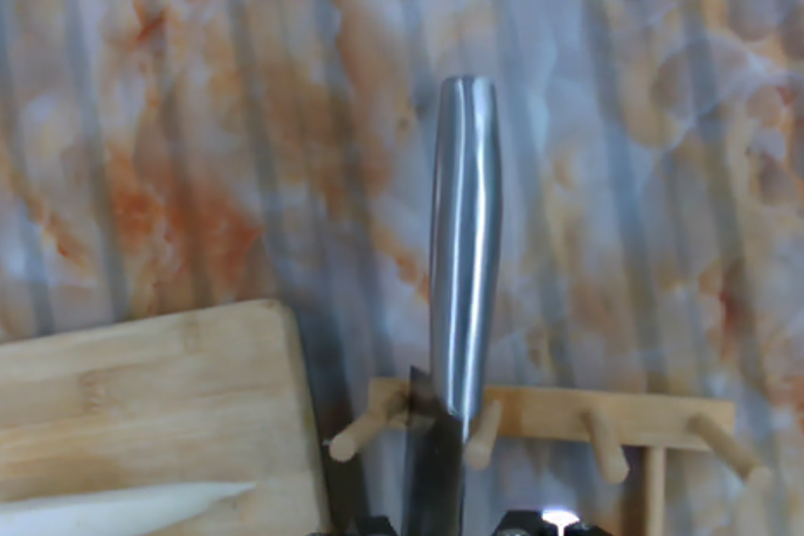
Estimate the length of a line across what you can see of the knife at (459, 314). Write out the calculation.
Physical size ≈ 2.1 cm
Endpoints: (431, 311), (491, 318)
Size in the image = sqrt((491 - 431)^2 + (318 - 311)^2) = 60 px
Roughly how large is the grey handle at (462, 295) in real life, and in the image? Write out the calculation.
Physical size ≈ 11.6 cm
Endpoints: (458, 417), (472, 76)
Size in the image = sqrt((472 - 458)^2 + (417 - 76)^2) = 341 px
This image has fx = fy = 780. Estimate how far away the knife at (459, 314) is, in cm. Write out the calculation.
Depth = focal length * physical size / size in the image = 780 * 2.1 / 60 = 27.3 cm
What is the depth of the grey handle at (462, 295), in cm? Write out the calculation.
Depth = focal length * physical size / size in the image = 780 * 11.6 / 341 = 26.5 cm
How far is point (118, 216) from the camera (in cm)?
37.2
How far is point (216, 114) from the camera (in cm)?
36.5
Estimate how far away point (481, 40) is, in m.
0.349
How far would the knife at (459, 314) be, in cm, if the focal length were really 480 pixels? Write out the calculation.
Depth = focal length * physical size / size in the image = 480 * 2.1 / 60 = 16.8 cm
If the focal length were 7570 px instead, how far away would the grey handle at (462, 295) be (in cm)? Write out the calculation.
Depth = focal length * physical size / size in the image = 7570 * 11.6 / 341 = 257.5 cm
